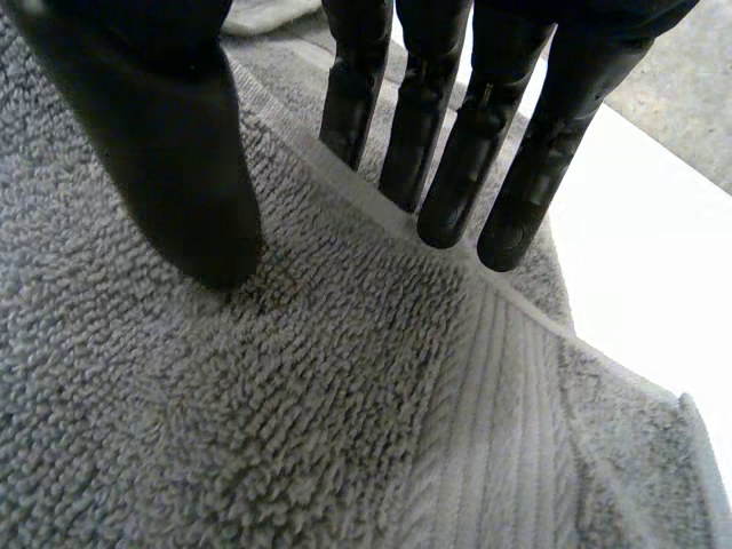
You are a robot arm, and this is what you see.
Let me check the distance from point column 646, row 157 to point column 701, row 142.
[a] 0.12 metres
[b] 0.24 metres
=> a
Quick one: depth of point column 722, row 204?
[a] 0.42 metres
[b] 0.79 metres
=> a
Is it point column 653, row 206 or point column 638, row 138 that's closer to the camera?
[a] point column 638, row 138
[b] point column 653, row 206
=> b
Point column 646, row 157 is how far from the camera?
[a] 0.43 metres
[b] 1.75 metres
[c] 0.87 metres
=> a
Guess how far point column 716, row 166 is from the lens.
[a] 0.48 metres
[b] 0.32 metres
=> a
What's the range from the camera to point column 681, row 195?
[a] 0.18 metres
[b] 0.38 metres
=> b
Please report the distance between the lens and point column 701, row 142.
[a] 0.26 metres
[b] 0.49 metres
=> b
